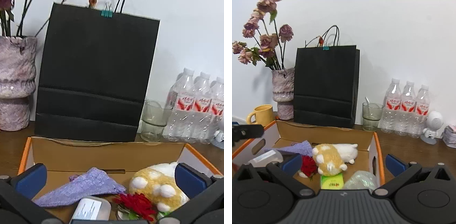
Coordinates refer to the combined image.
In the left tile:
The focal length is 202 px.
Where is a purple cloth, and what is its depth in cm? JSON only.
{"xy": [82, 188], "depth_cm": 31.9}
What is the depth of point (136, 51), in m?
0.44
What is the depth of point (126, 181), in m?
0.38
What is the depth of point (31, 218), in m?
0.06
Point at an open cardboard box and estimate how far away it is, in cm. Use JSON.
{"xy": [107, 150], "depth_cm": 37.8}
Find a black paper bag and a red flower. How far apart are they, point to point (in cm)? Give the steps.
Black paper bag: pixel (96, 75), depth ~ 45.1 cm
Red flower: pixel (135, 206), depth ~ 25.9 cm
Offset across the image ~ 22.7 cm
Depth offset = 45.1 - 25.9 = 19.2 cm
Distance = sqrt(offset across the image**2 + depth offset**2) = sqrt(22.7**2 + 19.2**2) = 29.7 cm
